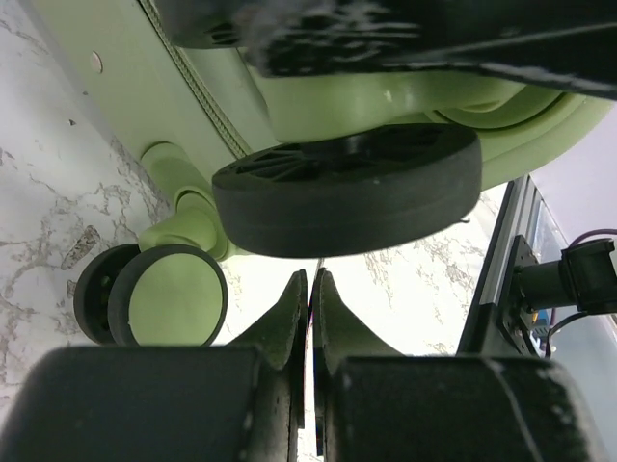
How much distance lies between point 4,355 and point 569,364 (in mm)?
723

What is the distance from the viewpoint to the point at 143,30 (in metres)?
0.155

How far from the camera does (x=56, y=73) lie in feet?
0.688

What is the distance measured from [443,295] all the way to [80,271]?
0.349 meters

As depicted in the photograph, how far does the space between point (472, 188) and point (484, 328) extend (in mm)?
443

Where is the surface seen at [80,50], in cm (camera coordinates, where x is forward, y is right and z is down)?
(18.6, -11.6, -9.1)

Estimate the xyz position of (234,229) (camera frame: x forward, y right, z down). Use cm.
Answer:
(6.8, -1.4, -0.1)

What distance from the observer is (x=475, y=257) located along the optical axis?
49.3 cm

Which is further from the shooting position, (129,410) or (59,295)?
(59,295)

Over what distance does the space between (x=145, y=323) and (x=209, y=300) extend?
3.2cm

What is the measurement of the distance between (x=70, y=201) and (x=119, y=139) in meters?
0.045

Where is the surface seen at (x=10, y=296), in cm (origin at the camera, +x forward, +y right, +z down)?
(17.0, -13.8, 2.9)

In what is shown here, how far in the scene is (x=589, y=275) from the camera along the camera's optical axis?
0.441m

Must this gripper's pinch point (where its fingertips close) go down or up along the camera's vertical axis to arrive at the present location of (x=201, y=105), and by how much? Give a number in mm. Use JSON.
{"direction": "up", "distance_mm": 74}

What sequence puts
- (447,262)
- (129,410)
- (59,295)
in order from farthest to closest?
(447,262) → (59,295) → (129,410)

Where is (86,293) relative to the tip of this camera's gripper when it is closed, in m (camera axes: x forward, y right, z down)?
(0.014, -0.098, 0.008)

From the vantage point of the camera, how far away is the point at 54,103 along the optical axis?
0.205 m

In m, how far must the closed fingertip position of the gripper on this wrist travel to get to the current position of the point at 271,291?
0.122

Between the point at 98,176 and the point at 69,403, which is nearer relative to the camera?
the point at 69,403

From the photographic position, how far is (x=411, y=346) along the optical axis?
1.156 ft

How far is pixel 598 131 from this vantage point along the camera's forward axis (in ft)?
2.135

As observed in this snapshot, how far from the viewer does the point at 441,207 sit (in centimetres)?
6.1

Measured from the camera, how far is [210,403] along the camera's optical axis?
0.102 feet

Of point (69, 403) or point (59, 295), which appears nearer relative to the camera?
point (69, 403)

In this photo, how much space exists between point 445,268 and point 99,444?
439mm

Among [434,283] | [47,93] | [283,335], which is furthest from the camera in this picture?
[434,283]

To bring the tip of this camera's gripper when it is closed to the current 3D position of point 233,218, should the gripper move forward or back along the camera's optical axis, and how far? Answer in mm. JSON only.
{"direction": "back", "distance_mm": 82}
